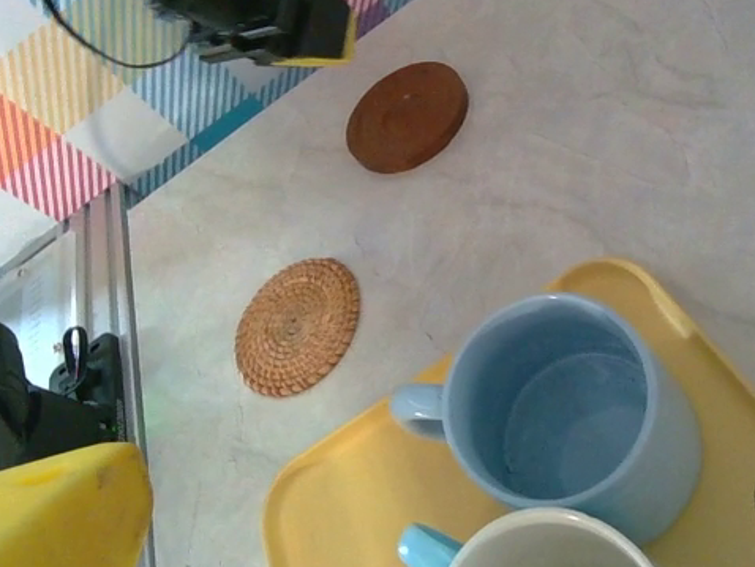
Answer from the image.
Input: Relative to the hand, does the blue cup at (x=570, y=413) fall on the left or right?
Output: It's right for the blue cup at (x=570, y=413).
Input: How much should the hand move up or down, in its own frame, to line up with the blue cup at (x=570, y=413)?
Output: It's 15.2 cm down.
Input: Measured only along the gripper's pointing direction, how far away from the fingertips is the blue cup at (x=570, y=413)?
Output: Looks like 18.4 cm.
